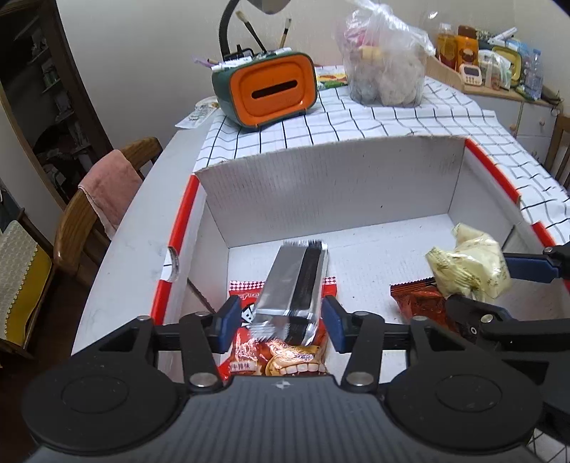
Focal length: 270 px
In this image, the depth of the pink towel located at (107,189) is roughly 52.6 cm.
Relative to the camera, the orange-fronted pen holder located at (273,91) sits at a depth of 47.4 cm.
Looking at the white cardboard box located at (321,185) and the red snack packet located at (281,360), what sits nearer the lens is the red snack packet.
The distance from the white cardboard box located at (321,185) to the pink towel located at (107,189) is 52.9 cm.
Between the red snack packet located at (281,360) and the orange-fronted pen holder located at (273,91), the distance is 48.0 cm.
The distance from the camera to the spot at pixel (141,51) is 68.1 cm.
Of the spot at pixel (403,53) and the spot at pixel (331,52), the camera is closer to the spot at pixel (403,53).
